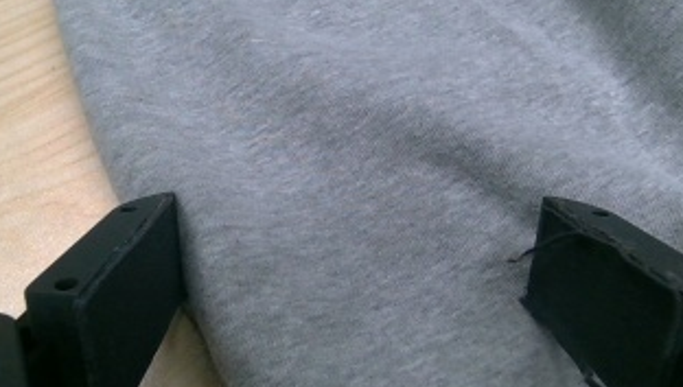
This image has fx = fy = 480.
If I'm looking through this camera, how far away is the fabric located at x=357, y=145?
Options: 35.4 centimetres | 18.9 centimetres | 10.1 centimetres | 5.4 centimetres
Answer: 10.1 centimetres
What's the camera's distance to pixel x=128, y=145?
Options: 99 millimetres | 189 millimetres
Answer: 99 millimetres
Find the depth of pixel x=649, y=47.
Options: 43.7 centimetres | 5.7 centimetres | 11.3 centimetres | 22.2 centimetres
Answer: 11.3 centimetres
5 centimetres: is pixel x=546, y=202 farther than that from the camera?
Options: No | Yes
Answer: Yes
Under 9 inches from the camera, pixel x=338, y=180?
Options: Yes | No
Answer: Yes
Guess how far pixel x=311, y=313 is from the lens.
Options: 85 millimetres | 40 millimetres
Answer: 85 millimetres
